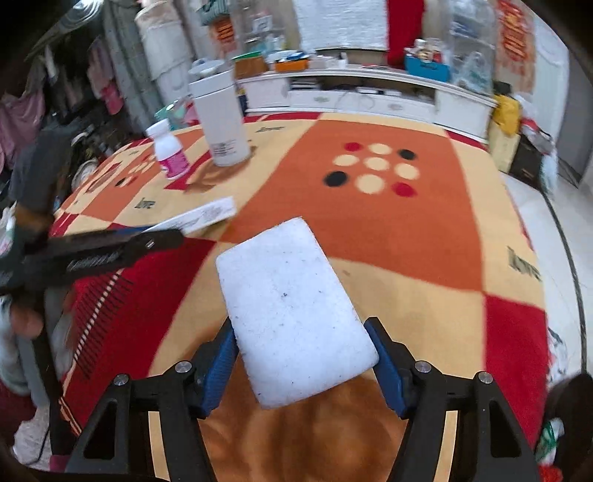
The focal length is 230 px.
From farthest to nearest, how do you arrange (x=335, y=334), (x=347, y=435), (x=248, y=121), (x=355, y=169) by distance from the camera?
(x=248, y=121) > (x=355, y=169) > (x=347, y=435) > (x=335, y=334)

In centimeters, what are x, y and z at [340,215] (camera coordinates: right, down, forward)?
(4.2, -4.7, 21.9)

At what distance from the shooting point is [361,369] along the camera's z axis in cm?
8.4

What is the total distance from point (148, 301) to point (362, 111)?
1.691 meters

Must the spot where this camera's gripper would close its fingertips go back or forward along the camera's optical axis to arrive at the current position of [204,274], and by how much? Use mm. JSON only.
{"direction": "forward", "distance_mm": 73}

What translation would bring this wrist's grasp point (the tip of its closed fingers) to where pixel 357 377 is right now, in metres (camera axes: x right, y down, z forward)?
(0.038, 0.039, 0.004)

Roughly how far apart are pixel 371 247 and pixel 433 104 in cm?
160.3

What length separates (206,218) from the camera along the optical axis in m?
0.212

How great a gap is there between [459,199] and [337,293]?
0.227 meters

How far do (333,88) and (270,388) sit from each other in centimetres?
187.1

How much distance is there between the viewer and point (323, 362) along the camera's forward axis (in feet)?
0.283

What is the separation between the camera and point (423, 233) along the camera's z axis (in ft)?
0.633

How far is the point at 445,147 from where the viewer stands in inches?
11.54

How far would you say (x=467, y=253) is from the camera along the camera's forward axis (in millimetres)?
173

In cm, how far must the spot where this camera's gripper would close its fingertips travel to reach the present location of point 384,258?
9.8

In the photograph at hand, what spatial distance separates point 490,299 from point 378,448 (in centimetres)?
14.9

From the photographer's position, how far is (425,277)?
167mm

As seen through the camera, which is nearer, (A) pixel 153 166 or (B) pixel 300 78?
(A) pixel 153 166

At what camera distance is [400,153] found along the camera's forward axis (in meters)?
0.283

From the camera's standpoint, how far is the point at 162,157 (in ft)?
0.994

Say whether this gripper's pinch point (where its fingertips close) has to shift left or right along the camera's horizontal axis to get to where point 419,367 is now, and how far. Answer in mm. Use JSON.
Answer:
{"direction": "right", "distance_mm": 45}

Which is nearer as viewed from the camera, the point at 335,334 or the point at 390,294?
the point at 335,334

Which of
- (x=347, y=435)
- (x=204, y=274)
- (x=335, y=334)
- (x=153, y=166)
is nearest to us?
(x=335, y=334)

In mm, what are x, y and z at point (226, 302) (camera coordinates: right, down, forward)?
(-35, 19, 107)

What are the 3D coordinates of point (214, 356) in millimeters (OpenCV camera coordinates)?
(-33, 37, 82)
